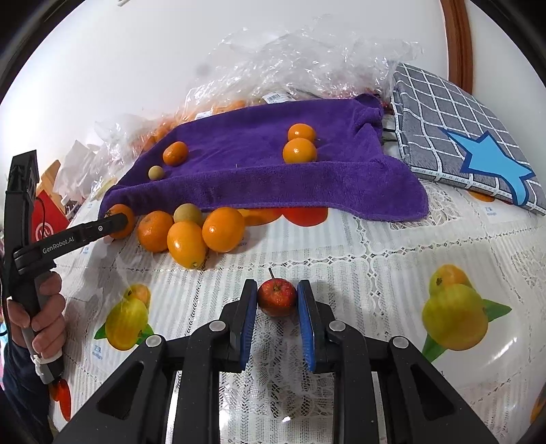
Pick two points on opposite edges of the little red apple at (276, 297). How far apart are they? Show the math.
Physical size ≈ 2.1 cm
Edge pixels: (272, 316), (281, 278)
Apparent size = √((281 − 272)² + (316 − 278)²) = 39 px
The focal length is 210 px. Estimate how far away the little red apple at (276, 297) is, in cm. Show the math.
Distance from the camera = focal length × physical size / apparent size = 210 × 2.1 / 39 = 11.3 cm
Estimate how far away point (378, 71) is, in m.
0.23
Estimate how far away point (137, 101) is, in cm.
42.1
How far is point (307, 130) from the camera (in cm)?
22.1
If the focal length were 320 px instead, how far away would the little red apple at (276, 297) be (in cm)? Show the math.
Distance from the camera = focal length × physical size / apparent size = 320 × 2.1 / 39 = 17.2 cm
